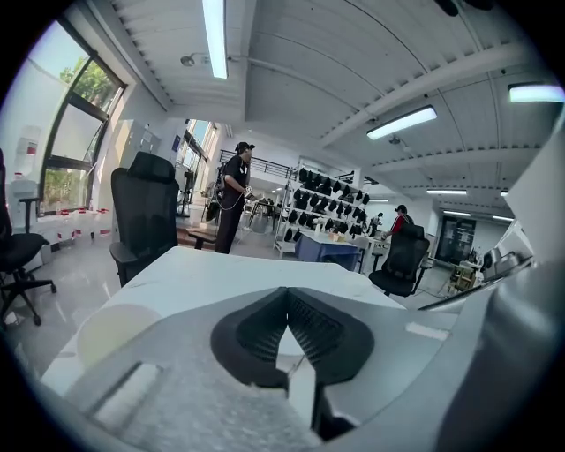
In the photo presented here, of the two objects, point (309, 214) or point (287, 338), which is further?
point (309, 214)

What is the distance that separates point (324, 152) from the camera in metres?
3.215

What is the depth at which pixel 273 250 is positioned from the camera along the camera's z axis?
2916 millimetres

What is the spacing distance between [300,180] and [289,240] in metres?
1.205

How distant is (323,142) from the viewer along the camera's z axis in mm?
2930

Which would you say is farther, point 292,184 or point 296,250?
point 292,184

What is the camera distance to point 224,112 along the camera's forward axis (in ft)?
7.608

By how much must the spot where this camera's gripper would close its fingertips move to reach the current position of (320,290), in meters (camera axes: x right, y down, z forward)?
(0.096, 0.146, 0.244)

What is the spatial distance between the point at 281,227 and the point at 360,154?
9.592ft

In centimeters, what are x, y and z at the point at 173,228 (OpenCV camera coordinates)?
(-84.5, 4.7, 84.6)

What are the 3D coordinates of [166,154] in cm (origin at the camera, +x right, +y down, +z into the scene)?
(-303.7, -172.7, 255.3)

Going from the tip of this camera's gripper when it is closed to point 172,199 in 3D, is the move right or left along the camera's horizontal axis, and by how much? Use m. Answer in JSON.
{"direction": "left", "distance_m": 0.853}

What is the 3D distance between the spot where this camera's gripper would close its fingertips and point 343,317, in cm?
5.0

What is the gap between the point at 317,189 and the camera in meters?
2.806

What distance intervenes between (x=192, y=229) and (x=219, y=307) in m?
2.722

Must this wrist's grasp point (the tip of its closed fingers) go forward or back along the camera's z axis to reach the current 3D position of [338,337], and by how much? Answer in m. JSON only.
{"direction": "back", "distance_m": 0.046}

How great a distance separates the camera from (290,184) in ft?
9.442

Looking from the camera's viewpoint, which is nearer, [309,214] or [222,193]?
[222,193]

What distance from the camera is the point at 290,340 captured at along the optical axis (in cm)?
17.3

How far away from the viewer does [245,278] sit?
0.342 metres

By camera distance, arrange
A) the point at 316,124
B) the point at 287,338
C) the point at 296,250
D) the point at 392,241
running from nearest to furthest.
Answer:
1. the point at 287,338
2. the point at 392,241
3. the point at 296,250
4. the point at 316,124

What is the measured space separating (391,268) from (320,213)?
67.34 inches

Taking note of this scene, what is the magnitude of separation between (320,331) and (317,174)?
9.192ft

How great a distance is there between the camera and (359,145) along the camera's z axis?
2747 mm

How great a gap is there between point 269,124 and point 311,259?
3.001 meters

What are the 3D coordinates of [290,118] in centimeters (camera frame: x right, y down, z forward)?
(13.3, -222.5, 246.0)

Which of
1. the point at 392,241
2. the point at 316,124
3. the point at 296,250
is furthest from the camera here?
the point at 316,124
